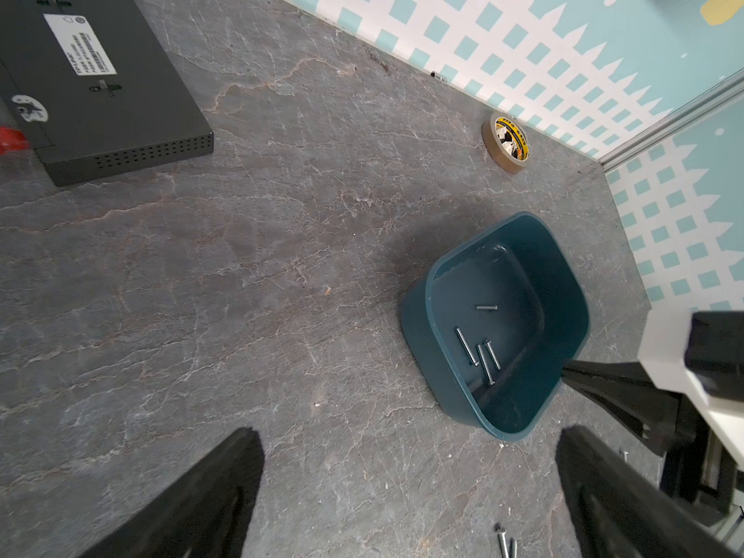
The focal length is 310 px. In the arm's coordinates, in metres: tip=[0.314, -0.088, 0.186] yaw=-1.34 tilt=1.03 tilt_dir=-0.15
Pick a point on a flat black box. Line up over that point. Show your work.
Flat black box: at (84, 87)
Spot straight below the gripper: (283, 437)
Offset right in the image ≈ -0.166 m
Offset up in the image ≈ 0.195 m
Image right, in the arm's axes = (cos(yaw), sin(yaw)) = (cos(-1.34), sin(-1.34)) = (0.229, -0.973)
Image up, in the arm's axes = (-sin(yaw), cos(yaw)) = (0.973, 0.229)
Move = offset right × image right + offset up × image up = -0.166 × (0.229, -0.973) + 0.195 × (0.973, 0.229) = (0.152, 0.206) m
Goal = tip + move = (0.314, -0.088) + (0.152, 0.206) = (0.466, 0.118) m
Length of the move = √(0.152² + 0.206²) = 0.256 m
Already lined up (within 0.02 m)? 0.256 ≥ 0.02, so no
